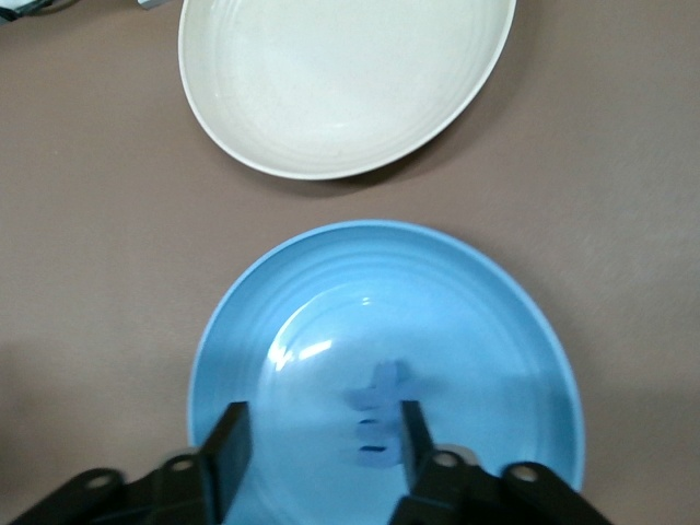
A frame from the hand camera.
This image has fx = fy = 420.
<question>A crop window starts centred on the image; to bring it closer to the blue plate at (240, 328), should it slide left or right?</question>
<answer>left</answer>
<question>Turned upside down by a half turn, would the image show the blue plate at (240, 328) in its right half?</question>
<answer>yes</answer>
